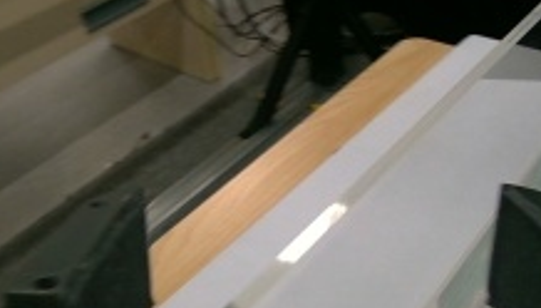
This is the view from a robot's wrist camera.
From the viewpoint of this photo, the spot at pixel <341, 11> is 148.1 cm away.
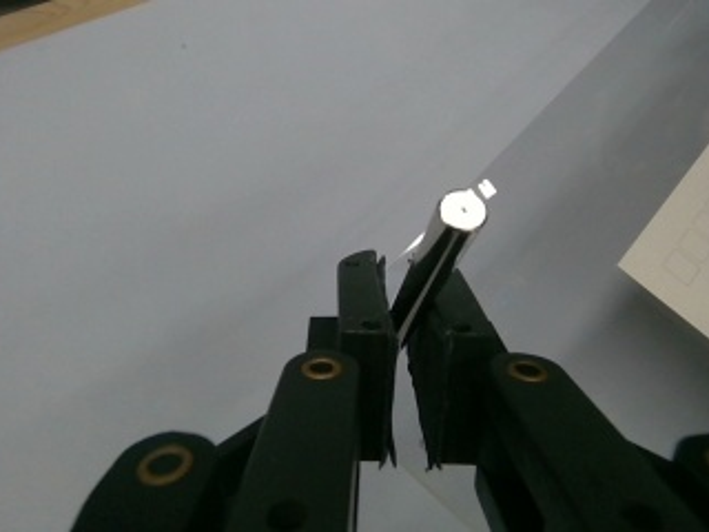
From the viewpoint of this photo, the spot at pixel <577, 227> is 21.0 cm away.
